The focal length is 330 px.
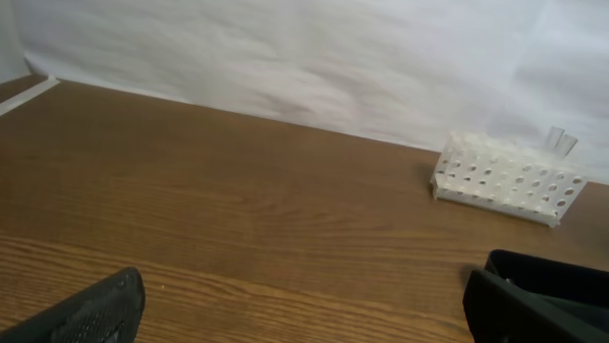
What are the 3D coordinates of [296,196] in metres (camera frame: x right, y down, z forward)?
(-0.010, 0.034, 0.440)

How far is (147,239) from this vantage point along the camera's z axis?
0.33 meters

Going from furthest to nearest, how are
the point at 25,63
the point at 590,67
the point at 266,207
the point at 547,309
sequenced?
the point at 25,63, the point at 590,67, the point at 266,207, the point at 547,309

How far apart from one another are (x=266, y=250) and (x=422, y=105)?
0.42 m

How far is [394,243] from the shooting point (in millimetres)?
392

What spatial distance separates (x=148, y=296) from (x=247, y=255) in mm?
97

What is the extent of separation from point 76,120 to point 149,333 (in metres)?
0.41

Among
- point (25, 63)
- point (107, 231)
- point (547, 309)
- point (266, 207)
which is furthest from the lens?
point (25, 63)

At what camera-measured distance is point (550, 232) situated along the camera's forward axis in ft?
1.54

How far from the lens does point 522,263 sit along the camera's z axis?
1.116ft

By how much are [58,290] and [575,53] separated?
761mm

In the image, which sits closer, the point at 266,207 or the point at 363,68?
the point at 266,207

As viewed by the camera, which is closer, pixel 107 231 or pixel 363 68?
pixel 107 231

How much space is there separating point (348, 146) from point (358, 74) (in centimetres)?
12.8

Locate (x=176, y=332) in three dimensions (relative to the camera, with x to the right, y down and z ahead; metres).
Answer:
(-0.100, 0.126, 0.257)

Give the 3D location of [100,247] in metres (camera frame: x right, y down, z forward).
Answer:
(-0.197, 0.073, 0.315)

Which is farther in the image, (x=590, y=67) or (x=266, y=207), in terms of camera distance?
(x=590, y=67)

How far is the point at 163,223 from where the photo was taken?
1.171 feet

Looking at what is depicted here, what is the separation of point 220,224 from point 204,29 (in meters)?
0.37

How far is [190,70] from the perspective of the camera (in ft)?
1.98

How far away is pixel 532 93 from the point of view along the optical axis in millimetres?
576

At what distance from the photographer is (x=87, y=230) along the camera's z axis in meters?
0.33

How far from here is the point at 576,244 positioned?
0.45 metres
